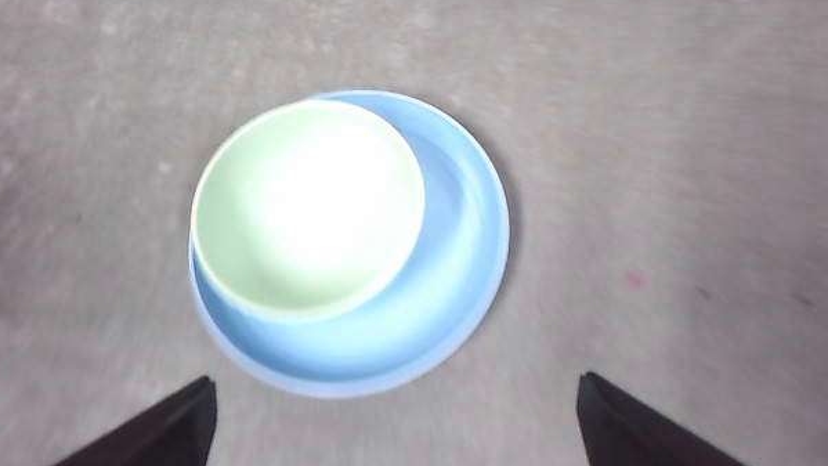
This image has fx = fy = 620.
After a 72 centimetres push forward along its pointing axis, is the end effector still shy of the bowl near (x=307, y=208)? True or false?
false

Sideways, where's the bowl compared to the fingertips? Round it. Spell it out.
left six centimetres

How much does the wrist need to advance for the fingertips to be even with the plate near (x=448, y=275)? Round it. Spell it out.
twenty-five centimetres

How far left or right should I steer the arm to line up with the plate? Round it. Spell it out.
right three centimetres

